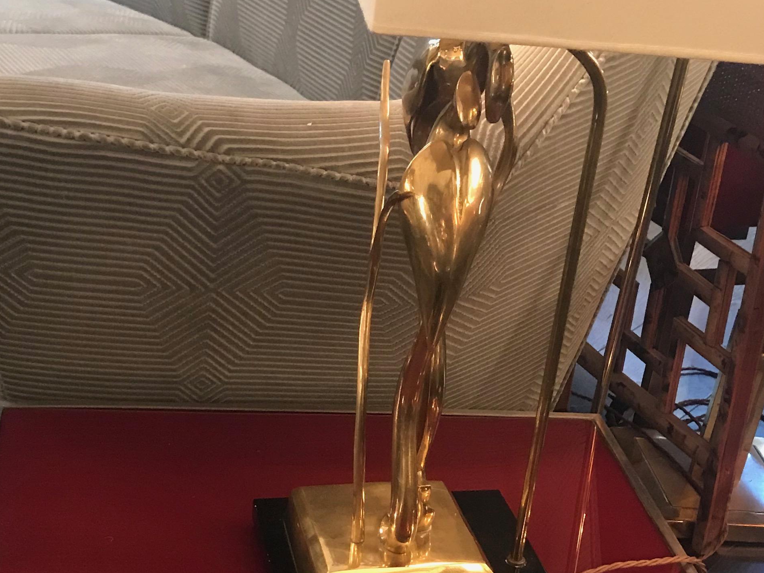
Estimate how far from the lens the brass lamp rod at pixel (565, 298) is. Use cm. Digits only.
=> 126.1
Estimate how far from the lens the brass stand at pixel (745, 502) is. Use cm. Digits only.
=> 211.3
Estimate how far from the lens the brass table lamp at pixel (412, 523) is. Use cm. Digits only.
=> 130.3
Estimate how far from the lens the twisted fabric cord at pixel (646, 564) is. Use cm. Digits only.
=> 142.7
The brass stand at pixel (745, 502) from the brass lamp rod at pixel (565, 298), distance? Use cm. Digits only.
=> 92.0
